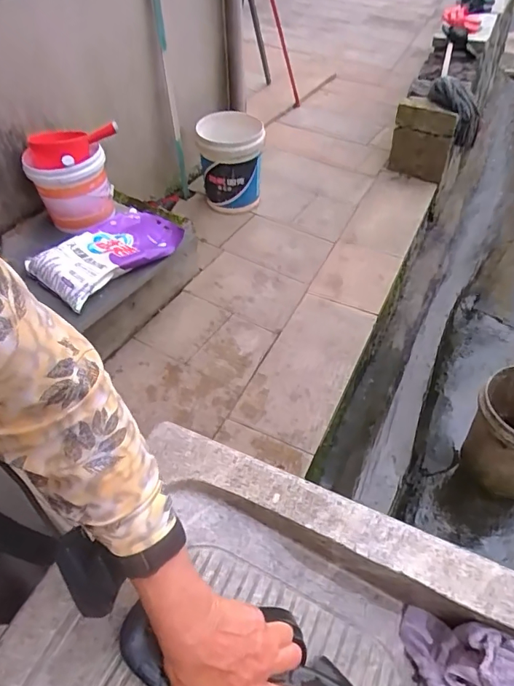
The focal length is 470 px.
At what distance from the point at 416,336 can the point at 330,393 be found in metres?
0.98

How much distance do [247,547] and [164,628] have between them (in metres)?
0.17

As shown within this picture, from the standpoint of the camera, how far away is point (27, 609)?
466 mm

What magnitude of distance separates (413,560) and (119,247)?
1314 mm

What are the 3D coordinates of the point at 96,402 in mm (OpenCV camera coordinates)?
(-122, 45, 353)

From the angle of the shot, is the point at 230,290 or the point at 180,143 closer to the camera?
the point at 230,290

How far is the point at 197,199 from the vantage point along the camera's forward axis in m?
2.25

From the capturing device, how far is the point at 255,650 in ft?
1.37

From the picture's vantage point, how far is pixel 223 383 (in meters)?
1.60

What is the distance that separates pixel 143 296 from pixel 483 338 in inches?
61.54

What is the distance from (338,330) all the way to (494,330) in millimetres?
915

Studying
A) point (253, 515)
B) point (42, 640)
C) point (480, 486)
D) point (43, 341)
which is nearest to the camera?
point (43, 341)

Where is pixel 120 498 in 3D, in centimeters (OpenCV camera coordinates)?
(-10.7, 12.2, 36.6)

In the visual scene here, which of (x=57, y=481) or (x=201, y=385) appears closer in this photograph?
(x=57, y=481)

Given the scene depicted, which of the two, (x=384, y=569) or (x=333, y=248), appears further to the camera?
(x=333, y=248)

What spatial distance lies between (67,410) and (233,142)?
1.85m

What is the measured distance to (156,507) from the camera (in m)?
0.39

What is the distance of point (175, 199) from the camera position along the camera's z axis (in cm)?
220.6

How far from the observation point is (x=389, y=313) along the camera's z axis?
7.004 feet

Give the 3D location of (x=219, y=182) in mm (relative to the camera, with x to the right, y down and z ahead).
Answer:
(-167, -714, 2070)

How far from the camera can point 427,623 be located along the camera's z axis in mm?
507

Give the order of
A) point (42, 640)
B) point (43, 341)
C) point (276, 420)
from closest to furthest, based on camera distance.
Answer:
point (43, 341) → point (42, 640) → point (276, 420)

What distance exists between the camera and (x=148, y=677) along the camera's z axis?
0.43m
